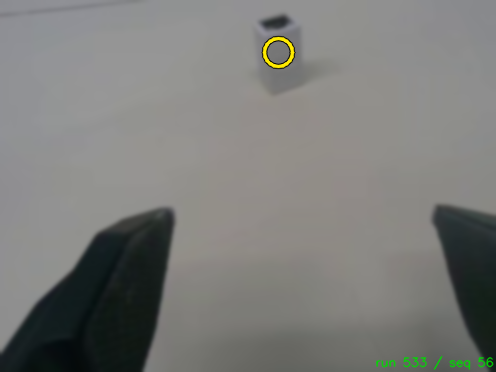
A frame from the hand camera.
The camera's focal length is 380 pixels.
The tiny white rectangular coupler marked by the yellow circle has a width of 2.3 centimeters.
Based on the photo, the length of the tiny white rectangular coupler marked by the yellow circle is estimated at 3.9 centimeters.
